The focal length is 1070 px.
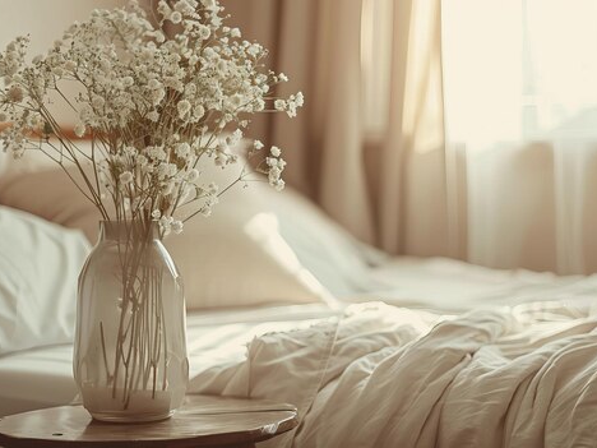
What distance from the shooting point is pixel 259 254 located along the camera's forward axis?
2.40 metres

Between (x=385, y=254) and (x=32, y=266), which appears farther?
(x=385, y=254)

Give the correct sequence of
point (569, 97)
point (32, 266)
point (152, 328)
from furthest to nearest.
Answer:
point (569, 97), point (32, 266), point (152, 328)

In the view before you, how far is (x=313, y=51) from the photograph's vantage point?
140 inches

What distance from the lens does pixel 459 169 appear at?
3.32 m

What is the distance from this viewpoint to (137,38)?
4.45ft

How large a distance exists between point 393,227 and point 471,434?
6.89 ft

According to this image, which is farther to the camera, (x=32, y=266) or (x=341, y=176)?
(x=341, y=176)

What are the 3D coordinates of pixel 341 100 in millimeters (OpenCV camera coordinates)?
(138, -399, 3460)

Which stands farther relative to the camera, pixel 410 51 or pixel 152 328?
pixel 410 51

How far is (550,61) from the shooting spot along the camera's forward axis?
3081mm

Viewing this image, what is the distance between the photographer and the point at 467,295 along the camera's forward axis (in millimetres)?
2481

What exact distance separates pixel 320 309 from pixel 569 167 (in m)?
1.15

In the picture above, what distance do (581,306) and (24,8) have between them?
173cm

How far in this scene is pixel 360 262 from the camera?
2918 mm

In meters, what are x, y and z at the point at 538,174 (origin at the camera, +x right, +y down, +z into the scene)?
(0.72, -0.15, 3.20)

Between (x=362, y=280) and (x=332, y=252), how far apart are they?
11 centimetres

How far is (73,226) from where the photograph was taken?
7.72ft

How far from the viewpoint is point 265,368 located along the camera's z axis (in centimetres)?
158

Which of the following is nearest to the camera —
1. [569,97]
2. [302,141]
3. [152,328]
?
[152,328]

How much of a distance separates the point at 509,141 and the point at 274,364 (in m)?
1.82

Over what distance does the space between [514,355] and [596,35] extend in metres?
1.71

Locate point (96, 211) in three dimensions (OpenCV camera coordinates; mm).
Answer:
(-447, -28, 2377)
